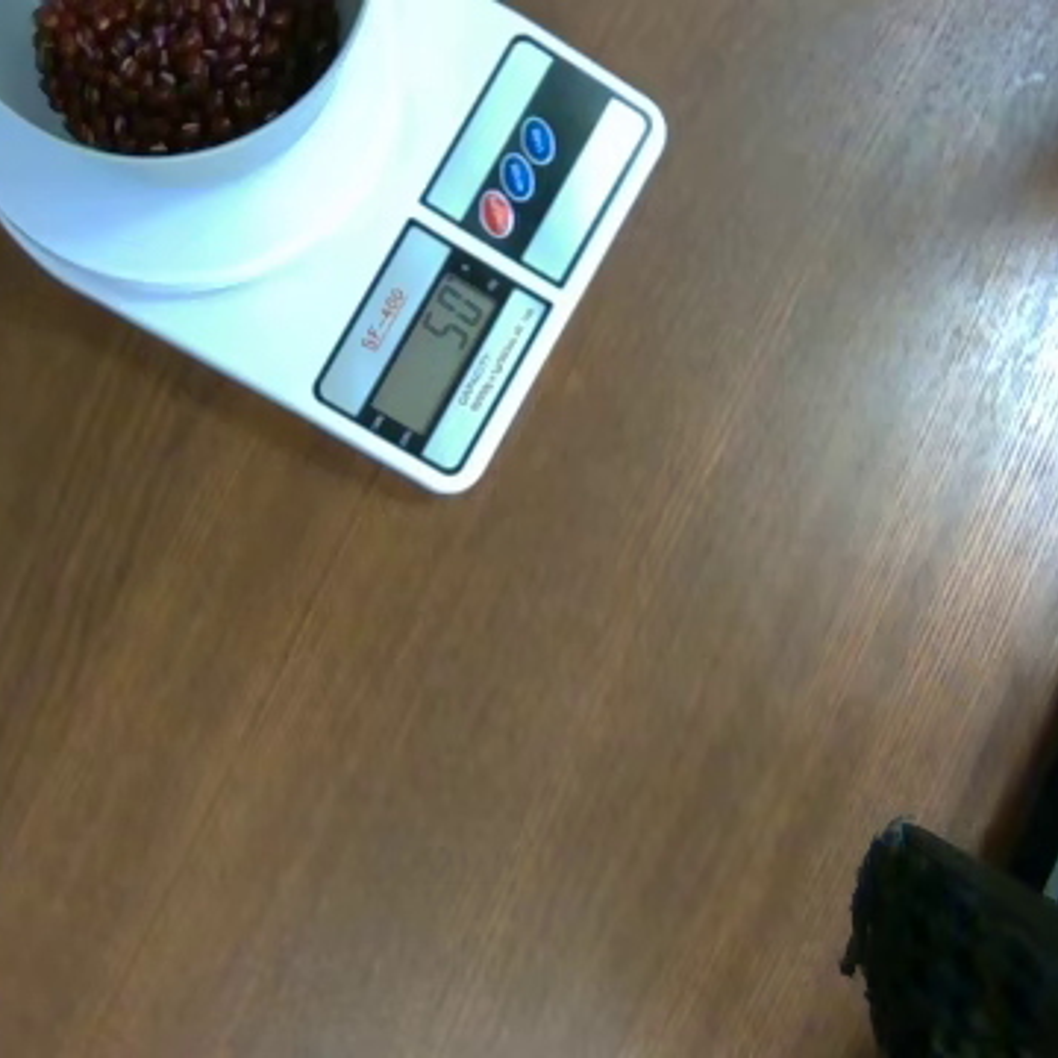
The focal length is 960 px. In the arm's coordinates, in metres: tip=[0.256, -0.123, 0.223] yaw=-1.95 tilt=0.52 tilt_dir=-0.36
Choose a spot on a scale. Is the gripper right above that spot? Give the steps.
Scale: pixel (362, 274)
Where the gripper would land: (431, 673)
Gap right in the picture ≈ -0.023 m
Gap up in the picture ≈ 0.132 m
Picture right, in the arm's axes = (cos(yaw), sin(yaw)) = (cos(-1.95), sin(-1.95)) = (-0.370, -0.929)
Picture up, in the arm's axes = (-sin(yaw), cos(yaw)) = (0.929, -0.370)
Move = gap right · picture right + gap up · picture up = -0.023 · (-0.370, -0.929) + 0.132 · (0.929, -0.370) = (0.131, -0.027) m
Target = tip + move = (0.256, -0.123) + (0.131, -0.027) = (0.387, -0.150) m
Distance to move = √(0.131² + (-0.027)²) = 0.134 m
Lined up (within 0.02 m)? 0.134 ≥ 0.02, so no
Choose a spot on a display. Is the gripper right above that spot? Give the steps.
Display: pixel (456, 318)
Where the gripper would land: (431, 673)
Gap right in the picture ≈ 0.007 m
Gap up in the picture ≈ 0.119 m
Picture right, in the arm's axes = (cos(yaw), sin(yaw)) = (cos(-1.95), sin(-1.95)) = (-0.370, -0.929)
Picture up, in the arm's axes = (-sin(yaw), cos(yaw)) = (0.929, -0.370)
Move = gap right · picture right + gap up · picture up = 0.007 · (-0.370, -0.929) + 0.119 · (0.929, -0.370) = (0.108, -0.051) m
Target = tip + move = (0.256, -0.123) + (0.108, -0.051) = (0.364, -0.174) m
Distance to move = √(0.108² + (-0.051)²) = 0.119 m
Lined up (within 0.02 m)? 0.119 ≥ 0.02, so no
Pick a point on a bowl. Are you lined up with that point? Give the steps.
Bowl: pixel (4, 72)
Where the gripper would land: (431, 673)
Gap right in the picture ≈ -0.122 m
Gap up in the picture ≈ 0.174 m
Picture right, in the arm's axes = (cos(yaw), sin(yaw)) = (cos(-1.95), sin(-1.95)) = (-0.370, -0.929)
Picture up, in the arm's axes = (-sin(yaw), cos(yaw)) = (0.929, -0.370)
Move = gap right · picture right + gap up · picture up = -0.122 · (-0.370, -0.929) + 0.174 · (0.929, -0.370) = (0.207, 0.049) m
Target = tip + move = (0.256, -0.123) + (0.207, 0.049) = (0.463, -0.074) m
Distance to move = √(0.207² + 0.049²) = 0.213 m
Lined up (within 0.02 m)? 0.213 ≥ 0.02, so no
